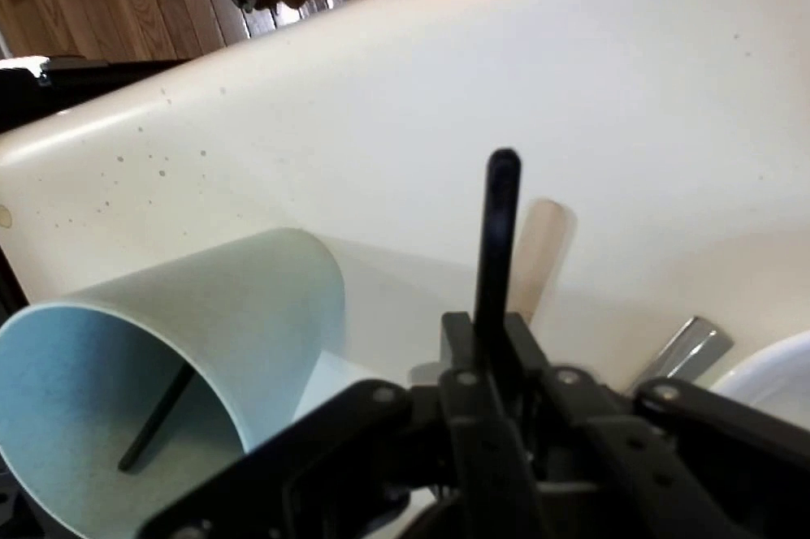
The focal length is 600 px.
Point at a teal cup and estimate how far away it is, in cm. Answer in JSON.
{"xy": [233, 309], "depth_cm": 18.1}
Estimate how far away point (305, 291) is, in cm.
23.1
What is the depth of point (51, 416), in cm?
19.5
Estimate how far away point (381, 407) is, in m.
0.115
